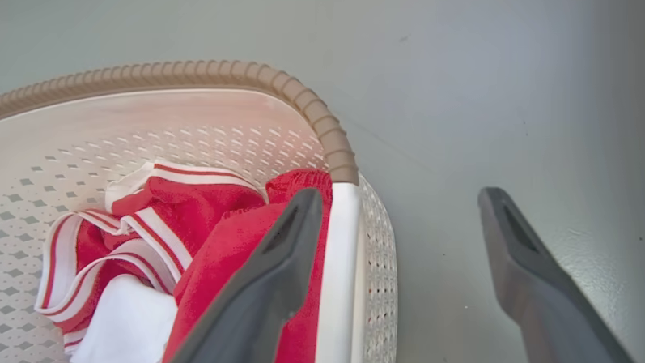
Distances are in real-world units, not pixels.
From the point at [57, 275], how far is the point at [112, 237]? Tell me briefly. roughly 40 mm
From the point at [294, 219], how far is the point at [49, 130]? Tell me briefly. roughly 195 mm
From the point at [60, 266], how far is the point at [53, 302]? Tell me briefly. roughly 22 mm
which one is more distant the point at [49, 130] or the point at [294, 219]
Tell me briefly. The point at [49, 130], by depth.
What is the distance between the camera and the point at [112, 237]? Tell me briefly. Maybe 275 mm.
